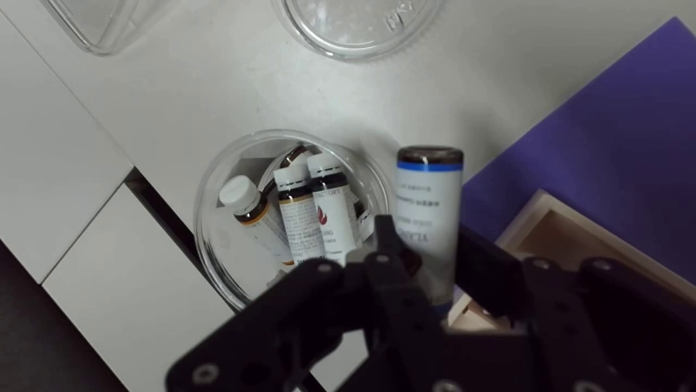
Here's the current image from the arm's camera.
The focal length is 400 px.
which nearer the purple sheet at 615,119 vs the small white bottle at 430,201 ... the small white bottle
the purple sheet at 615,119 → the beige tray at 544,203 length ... 6.8 cm
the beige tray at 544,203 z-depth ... 23.0 cm
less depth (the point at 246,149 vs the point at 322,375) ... the point at 246,149
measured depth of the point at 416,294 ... 10.1 cm
